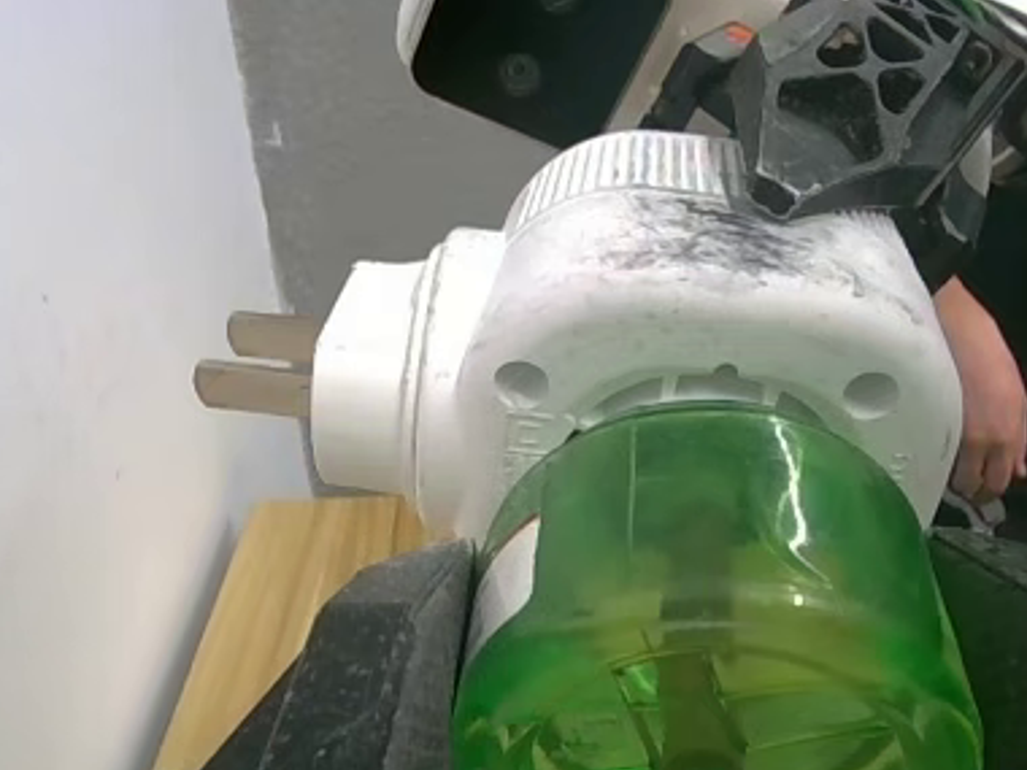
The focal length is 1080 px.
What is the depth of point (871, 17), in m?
0.138
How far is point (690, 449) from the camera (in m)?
0.088
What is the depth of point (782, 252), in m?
0.100
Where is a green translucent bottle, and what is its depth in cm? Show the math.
Position in the image: (720, 736)
Edges: (468, 667), (960, 667)
Size in pixels = 960 − 468 = 492 px
Real size ≈ 3.6 cm
Distance = focal length × real size ÷ size in pixels = 1080 × 3.6 ÷ 492 = 7.9 cm
